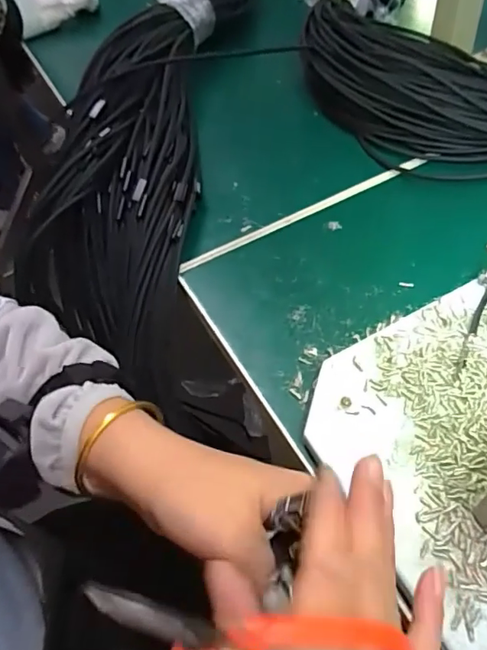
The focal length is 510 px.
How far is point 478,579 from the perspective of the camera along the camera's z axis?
22.5cm

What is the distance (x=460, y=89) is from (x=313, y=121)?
13.5 centimetres

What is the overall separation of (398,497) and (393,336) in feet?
0.329

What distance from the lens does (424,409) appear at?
0.918 feet

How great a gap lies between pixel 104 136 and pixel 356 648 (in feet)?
1.355

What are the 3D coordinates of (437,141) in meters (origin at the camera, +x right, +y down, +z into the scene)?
(0.170, -0.154, 0.423)

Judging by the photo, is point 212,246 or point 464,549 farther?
point 212,246

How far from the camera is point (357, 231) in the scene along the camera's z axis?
38.9cm

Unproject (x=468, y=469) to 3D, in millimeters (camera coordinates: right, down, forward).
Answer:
(121, 76, 254)

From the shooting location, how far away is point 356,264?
1.211 feet

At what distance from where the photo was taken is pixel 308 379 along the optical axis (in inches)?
12.49

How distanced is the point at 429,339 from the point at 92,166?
0.300 m

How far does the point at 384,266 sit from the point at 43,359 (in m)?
0.232

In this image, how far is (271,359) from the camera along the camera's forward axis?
0.329 m

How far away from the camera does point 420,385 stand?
0.288 metres

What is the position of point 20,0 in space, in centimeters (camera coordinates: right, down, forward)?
(-23.6, -35.8, 61.9)

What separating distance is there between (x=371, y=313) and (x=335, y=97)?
0.227 metres

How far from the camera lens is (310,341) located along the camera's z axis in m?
0.333

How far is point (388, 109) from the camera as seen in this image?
43.0cm
